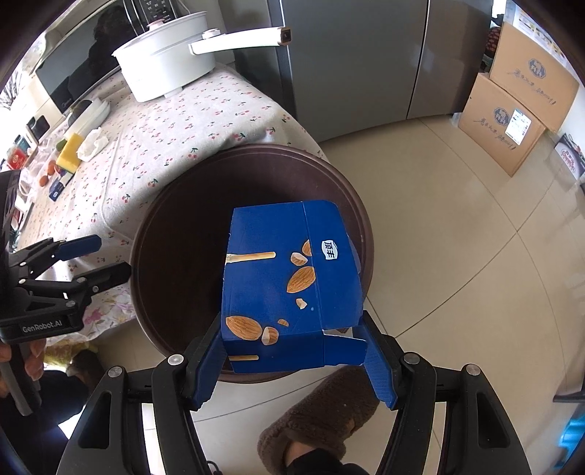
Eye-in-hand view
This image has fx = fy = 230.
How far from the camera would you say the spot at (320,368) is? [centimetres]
41.0
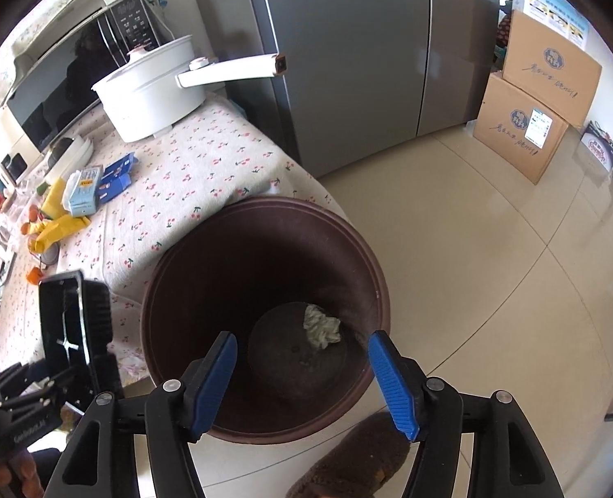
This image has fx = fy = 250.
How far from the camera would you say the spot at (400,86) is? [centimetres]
51.3
